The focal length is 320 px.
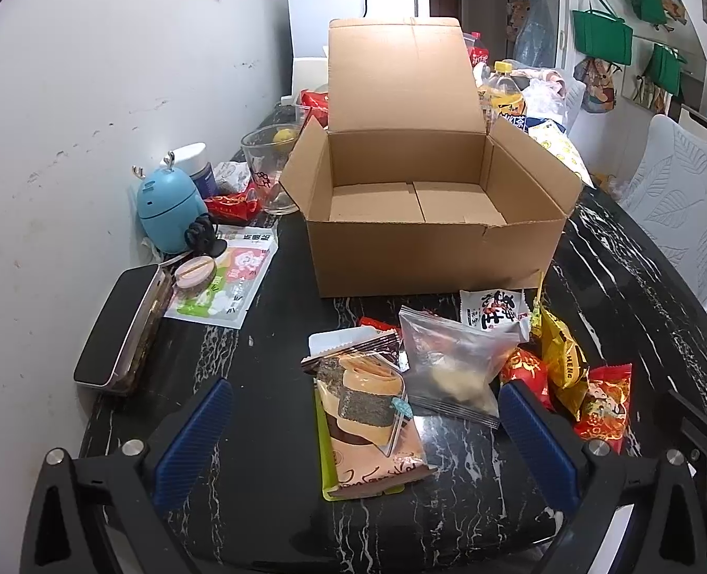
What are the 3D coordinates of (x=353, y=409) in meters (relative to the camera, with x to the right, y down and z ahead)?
(0.000, 0.075, 0.187)

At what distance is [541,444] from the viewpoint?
71 millimetres

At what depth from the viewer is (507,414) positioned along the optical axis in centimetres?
9.7

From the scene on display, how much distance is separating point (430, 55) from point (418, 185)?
0.23m

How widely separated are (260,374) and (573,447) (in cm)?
23.4

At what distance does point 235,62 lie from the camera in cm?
62.0

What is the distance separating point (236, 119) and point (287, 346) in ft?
2.14

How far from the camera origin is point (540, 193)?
285mm

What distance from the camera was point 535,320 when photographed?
0.799ft

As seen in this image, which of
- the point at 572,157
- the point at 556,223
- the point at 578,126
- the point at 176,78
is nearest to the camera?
the point at 556,223

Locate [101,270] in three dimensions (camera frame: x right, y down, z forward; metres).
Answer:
(-0.279, -0.018, 0.273)

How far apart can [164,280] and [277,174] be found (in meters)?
0.19

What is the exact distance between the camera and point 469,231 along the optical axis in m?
0.24

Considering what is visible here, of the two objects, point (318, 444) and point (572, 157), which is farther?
point (572, 157)

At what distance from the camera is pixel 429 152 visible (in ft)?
1.41

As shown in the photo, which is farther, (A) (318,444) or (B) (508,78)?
(B) (508,78)

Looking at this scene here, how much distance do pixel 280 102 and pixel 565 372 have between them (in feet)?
3.88

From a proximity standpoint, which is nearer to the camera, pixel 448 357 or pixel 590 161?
pixel 448 357

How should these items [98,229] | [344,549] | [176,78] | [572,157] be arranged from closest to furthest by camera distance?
[344,549] < [98,229] < [176,78] < [572,157]

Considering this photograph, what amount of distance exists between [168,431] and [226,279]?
27.6 cm

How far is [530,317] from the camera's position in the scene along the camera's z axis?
0.24 m

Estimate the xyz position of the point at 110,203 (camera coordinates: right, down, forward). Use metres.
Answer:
(-0.283, -0.096, 0.284)

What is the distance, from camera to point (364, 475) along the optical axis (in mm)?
163
